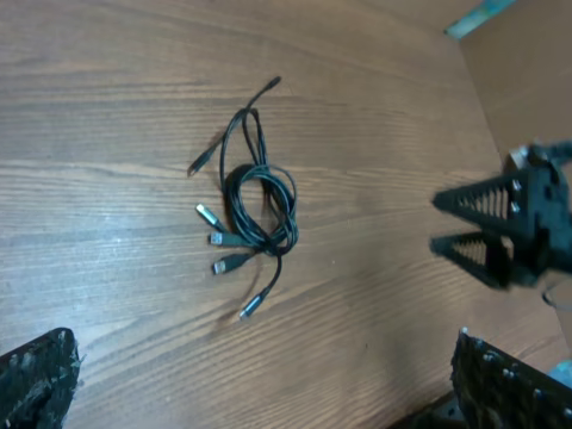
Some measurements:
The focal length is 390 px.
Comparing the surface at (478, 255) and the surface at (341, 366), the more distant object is the surface at (341, 366).
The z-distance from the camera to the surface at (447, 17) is 924 mm.
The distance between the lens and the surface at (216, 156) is 481 mm.
